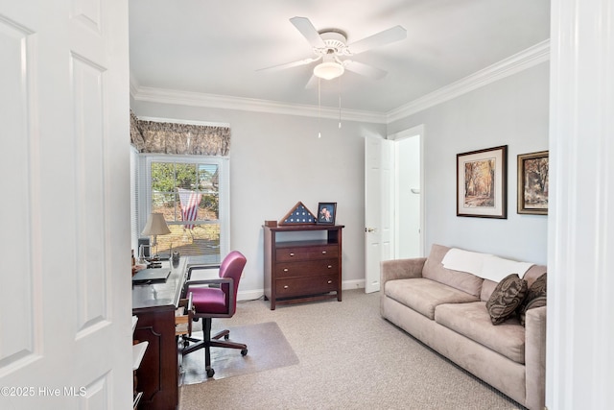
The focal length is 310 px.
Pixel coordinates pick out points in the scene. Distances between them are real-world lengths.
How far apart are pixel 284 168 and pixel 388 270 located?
6.42 feet

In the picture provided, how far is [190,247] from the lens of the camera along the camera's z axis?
4086 millimetres

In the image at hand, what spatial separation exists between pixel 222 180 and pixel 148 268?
5.40ft

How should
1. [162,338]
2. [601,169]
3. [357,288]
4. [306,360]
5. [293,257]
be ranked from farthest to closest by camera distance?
[357,288] → [293,257] → [306,360] → [162,338] → [601,169]

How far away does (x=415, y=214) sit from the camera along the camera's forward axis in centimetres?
538

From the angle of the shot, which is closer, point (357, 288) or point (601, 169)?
point (601, 169)

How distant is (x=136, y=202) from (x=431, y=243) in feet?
12.2

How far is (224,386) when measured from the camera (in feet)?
7.68

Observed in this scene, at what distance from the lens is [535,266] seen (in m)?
2.65

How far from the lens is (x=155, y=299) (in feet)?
6.64

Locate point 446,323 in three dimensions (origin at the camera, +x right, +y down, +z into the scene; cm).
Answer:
(117, 99, 263)

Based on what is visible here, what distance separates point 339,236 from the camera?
4.26 meters

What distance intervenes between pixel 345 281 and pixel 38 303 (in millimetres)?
4274

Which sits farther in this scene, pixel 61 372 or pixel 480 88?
pixel 480 88

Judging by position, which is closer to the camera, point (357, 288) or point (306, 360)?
point (306, 360)

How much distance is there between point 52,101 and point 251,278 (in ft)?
12.2

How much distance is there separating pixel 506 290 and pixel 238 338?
241 centimetres

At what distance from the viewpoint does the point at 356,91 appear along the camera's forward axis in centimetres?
387

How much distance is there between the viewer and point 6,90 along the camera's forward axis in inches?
28.5

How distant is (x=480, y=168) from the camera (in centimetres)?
339

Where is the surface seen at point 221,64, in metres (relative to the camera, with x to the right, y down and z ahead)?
(-0.84, -1.38, 3.08)

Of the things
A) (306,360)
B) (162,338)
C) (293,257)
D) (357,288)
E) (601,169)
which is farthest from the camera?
(357,288)

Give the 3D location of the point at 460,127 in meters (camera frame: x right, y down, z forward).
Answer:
(1.77, -0.90, 3.64)
